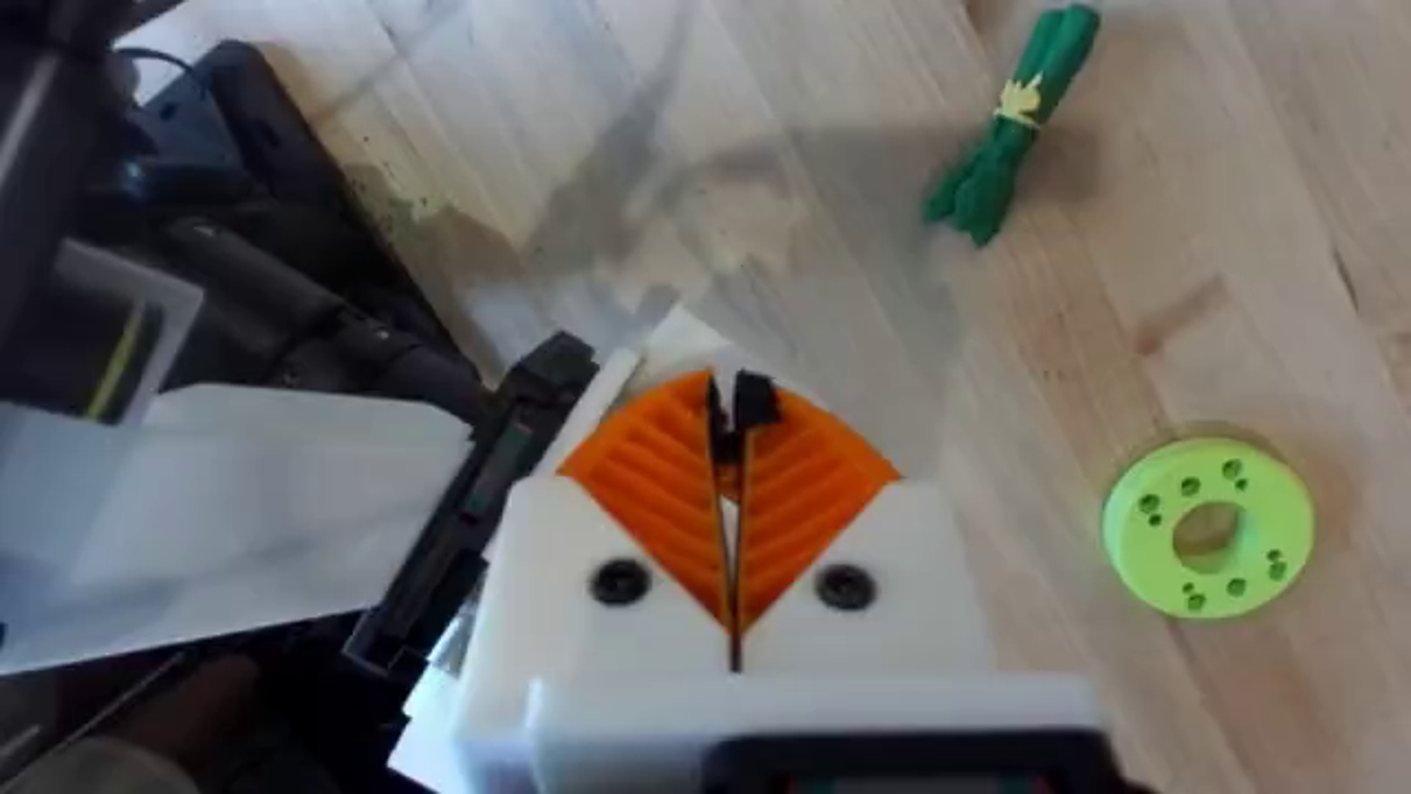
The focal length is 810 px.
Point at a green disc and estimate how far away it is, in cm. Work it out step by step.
Position in the image: (1213, 475)
Opposite edges: (1208, 440), (1208, 618)
Span in the image = 618 - 440 = 178 px
Real span ~ 8.9 cm
Depth = focal length * real span / span in the image = 810 * 8.9 / 178 = 40.5 cm
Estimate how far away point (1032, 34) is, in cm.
35.3
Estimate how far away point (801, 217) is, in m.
0.39
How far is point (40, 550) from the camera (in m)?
0.14
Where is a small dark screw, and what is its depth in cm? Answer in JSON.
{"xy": [845, 583], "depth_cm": 12.7}
